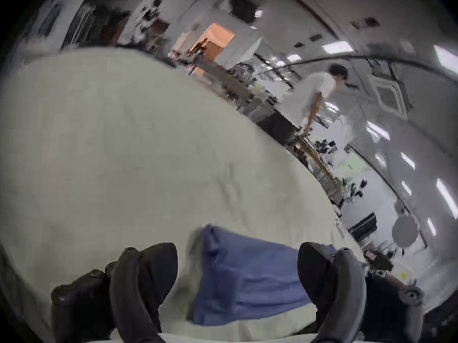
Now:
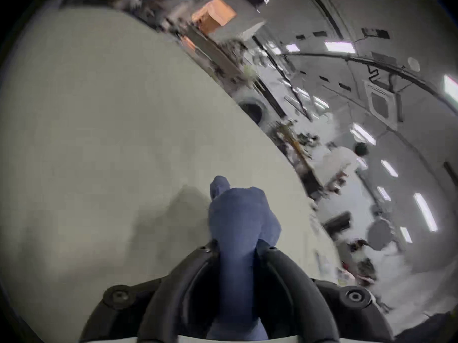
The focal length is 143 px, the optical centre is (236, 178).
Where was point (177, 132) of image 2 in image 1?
[217, 154]
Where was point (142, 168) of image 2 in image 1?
[199, 183]
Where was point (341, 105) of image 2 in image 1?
[352, 106]
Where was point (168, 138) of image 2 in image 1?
[211, 159]
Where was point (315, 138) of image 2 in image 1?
[331, 143]
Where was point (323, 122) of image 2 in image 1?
[338, 126]
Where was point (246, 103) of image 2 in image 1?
[260, 121]
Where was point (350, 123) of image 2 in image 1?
[364, 122]
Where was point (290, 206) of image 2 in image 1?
[315, 211]
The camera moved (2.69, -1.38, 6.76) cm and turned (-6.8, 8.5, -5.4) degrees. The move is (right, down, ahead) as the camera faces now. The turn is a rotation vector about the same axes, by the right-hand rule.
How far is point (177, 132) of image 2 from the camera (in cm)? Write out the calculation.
Match in image 1: (217, 154)
Lens distortion: too large to triangulate
Depth ≈ 26.1 cm
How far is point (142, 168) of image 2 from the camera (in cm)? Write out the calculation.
Match in image 1: (199, 183)
Lens distortion: too large to triangulate
Depth ≈ 16.8 cm
